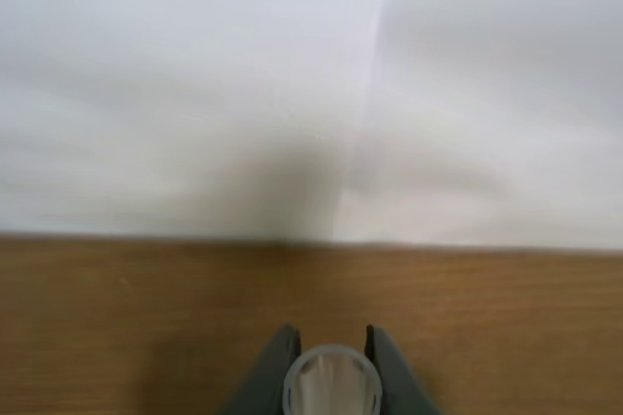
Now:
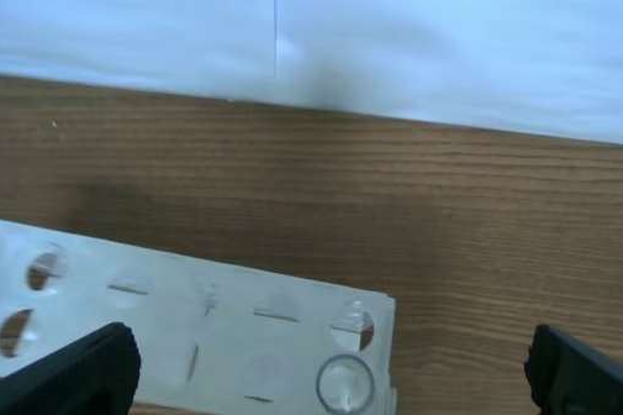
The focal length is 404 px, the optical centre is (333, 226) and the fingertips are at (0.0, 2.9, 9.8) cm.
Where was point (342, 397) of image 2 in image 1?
out of view
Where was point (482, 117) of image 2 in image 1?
[531, 240]
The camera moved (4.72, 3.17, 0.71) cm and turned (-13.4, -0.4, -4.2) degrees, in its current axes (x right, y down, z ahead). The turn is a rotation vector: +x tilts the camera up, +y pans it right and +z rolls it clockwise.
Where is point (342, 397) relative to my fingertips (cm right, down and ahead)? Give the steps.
In image 1: out of view, so can't triangulate
Depth: about 15.1 cm
Right of the camera = (x - centre x) * depth / focal length = (342 - 333) * 15.1 / 404 = 0.3 cm
Down from the camera = (y - centre y) * depth / focal length = (397 - 226) * 15.1 / 404 = 6.4 cm
From the fingertips = (right, down, depth) - fingertips = (0.3, 6.4, 15.1) - (0.0, 2.9, 9.8) = (0.3, 3.5, 5.3) cm
Between the fingers? no
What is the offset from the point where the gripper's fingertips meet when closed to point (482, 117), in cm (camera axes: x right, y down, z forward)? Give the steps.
In image 1: (531, 240)
Lens distortion: small
Corrected for the turn = (531, 240) rotated by (13.4, 0.4, 4.2) degrees = (540, 159)
Parallax in x = 540 - 482 = 58 px
Pixels from centre = 540 - 333 = 207 px
Depth = (focal length * move right - pixels from centre * move ahead) / parallax = (404 * 4.72 - 207 * 0.71) / 58 = (1906.88 - 146.97) / 58 = 1759.91 / 58 = 30.3 cm
Right of the camera = (x - centre x) * depth / focal length = (482 - 333) * 30.3 / 404 = 11.2 cm
Down from the camera = (y - centre y) * depth / focal length = (117 - 226) * 30.3 / 404 = -8.2 cm
From the fingertips = (right, down, depth) - fingertips = (11.2, -8.2, 30.3) - (0.0, 2.9, 9.8) = (11.2, -11.1, 20.5) cm
Between the fingers? no
